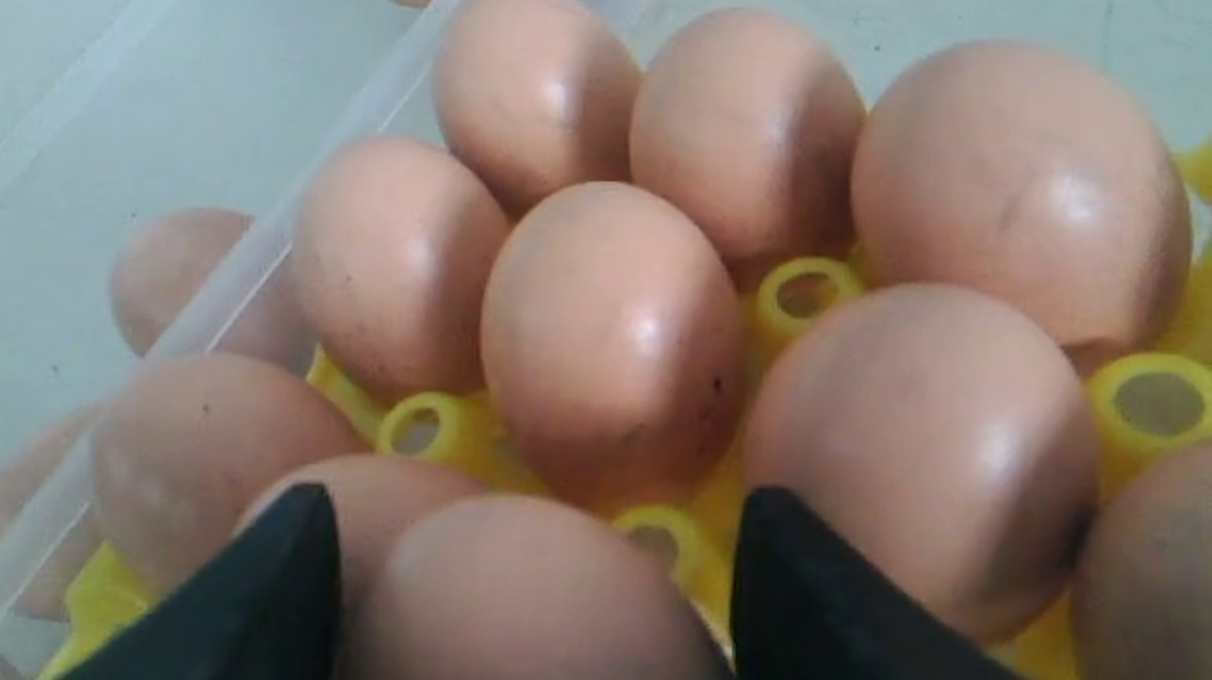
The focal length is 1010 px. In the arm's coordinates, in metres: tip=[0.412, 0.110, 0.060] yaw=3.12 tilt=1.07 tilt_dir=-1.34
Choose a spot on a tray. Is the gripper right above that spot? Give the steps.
Tray: at (419, 429)
Spot straight below the gripper: (544, 558)
Gap right in the picture ~ -0.032 m
Gap up in the picture ~ 0.036 m
Picture right, in the arm's axes = (cos(yaw), sin(yaw)) = (cos(3.12), sin(3.12)) = (-1.000, 0.022)
Picture up, in the arm's axes = (-sin(yaw), cos(yaw)) = (-0.022, -1.000)
Move = gap right * picture right + gap up * picture up = -0.032 * (-1.000, 0.022) + 0.036 * (-0.022, -1.000) = (0.031, -0.037) m
Goal = tip + move = (0.412, 0.110) + (0.031, -0.037) = (0.443, 0.073) m
Length of the move = sqrt(0.031**2 + (-0.037)**2) = 0.048 m
Lined up (within 0.02 m)? 0.048 >= 0.02, so no
